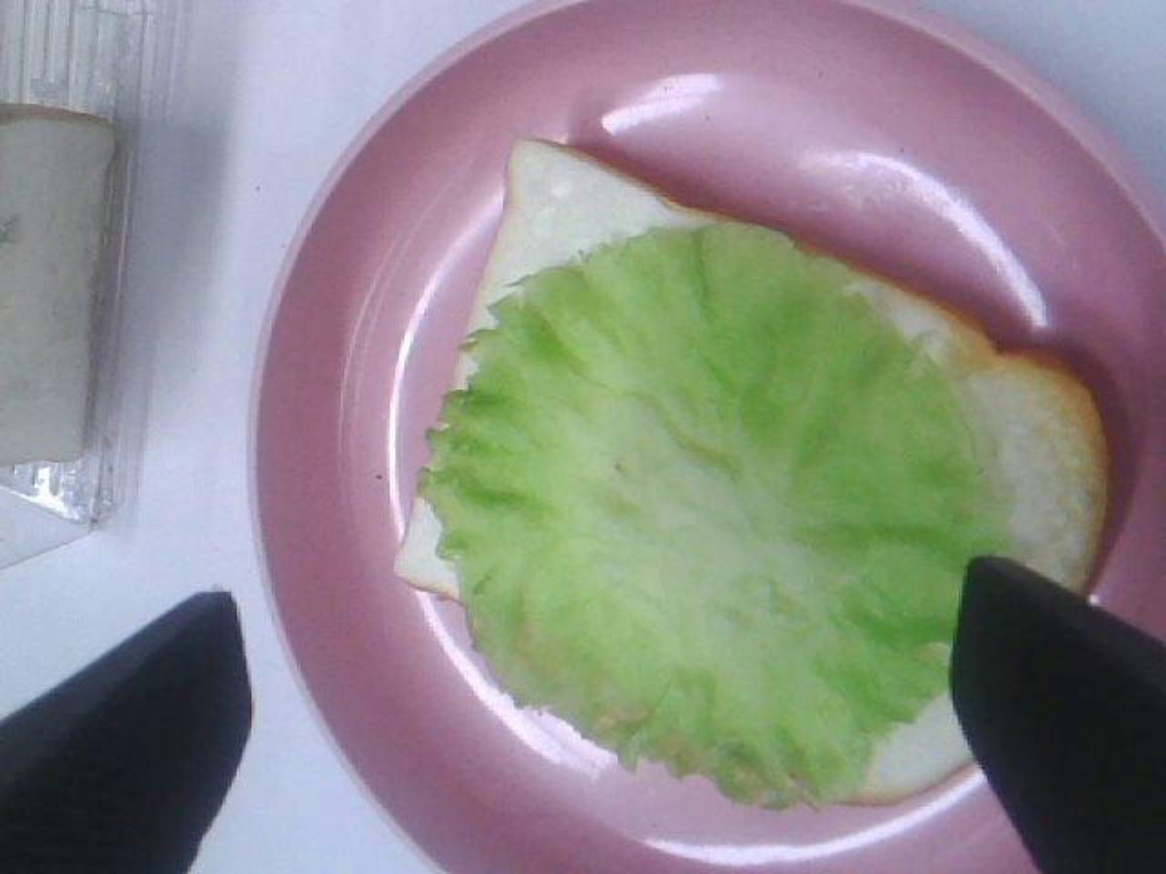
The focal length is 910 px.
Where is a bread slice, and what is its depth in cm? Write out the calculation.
Position in the image: (55, 150)
Edges: (57, 110), (57, 459)
Size in pixels = 459 - 110 = 349 px
True size: about 10.5 cm
Distance = focal length * true size / size in pixels = 910 * 10.5 / 349 = 27.4 cm
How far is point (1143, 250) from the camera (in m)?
0.148
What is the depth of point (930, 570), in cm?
16.7
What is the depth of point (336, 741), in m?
0.223
